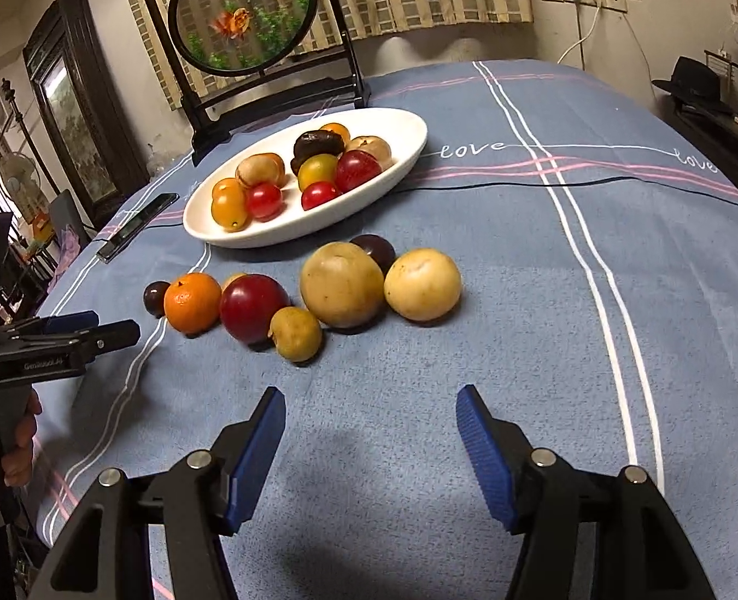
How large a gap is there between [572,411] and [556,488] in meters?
0.070

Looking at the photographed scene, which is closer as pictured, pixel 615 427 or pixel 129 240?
pixel 615 427

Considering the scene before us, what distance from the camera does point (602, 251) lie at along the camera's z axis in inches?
6.59

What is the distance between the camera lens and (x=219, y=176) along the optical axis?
1.176ft

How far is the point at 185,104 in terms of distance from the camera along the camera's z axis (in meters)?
0.524

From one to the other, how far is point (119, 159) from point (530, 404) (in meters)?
1.847

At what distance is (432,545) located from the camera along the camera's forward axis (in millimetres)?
98

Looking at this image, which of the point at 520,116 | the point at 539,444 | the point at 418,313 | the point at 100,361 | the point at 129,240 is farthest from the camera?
the point at 129,240

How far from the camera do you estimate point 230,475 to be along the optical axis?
6.9cm

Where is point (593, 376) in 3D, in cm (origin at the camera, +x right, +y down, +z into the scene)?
(9.9, 3.3, 12.2)

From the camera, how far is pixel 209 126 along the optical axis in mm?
581

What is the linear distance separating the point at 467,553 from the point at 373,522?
3.9 cm

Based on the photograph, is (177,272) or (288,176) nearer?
(177,272)

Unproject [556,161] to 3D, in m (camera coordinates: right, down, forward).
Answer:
(0.157, -0.118, 0.235)

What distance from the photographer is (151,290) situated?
23.8 centimetres

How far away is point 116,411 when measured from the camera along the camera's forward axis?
185mm

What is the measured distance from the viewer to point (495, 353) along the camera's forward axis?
148mm

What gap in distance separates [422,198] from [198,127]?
0.579m

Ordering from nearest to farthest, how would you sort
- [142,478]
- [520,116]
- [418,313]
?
[142,478] → [418,313] → [520,116]

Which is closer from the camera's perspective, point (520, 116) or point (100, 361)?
point (100, 361)

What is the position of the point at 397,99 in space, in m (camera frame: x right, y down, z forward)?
(0.044, -0.319, 0.467)

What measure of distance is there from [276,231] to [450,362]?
0.476 ft

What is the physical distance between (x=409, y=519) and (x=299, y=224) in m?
0.188
